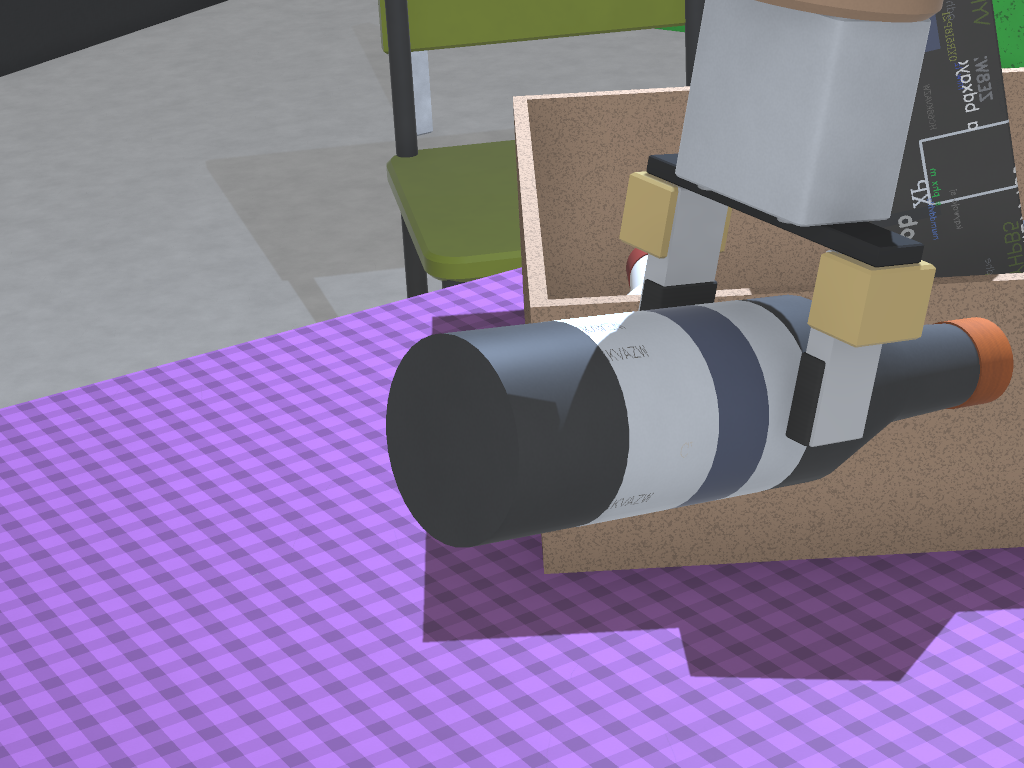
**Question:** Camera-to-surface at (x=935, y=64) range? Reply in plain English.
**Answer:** Close to 84.0 cm.

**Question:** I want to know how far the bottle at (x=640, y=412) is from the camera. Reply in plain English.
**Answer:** It's roughly 60.5 cm from the lens.

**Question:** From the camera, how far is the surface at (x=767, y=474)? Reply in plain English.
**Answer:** Looks like 65.1 cm.

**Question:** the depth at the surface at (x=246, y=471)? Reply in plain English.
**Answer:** It's 100.9 cm away.

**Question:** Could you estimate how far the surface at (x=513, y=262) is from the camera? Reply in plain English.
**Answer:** 239.7 cm.

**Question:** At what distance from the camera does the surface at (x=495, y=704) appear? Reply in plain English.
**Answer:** Maybe 81.2 cm.

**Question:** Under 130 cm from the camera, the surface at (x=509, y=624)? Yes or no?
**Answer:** yes

